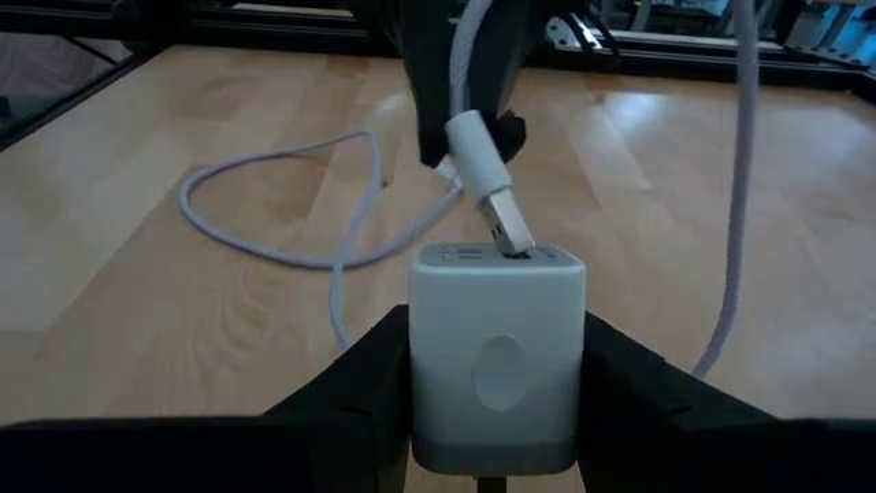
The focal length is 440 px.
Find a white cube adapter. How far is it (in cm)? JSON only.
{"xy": [498, 348], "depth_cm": 7.7}
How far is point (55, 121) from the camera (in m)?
0.318
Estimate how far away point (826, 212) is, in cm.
28.3
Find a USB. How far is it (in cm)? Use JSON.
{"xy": [482, 174], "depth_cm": 8.0}
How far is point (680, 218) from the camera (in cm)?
27.0
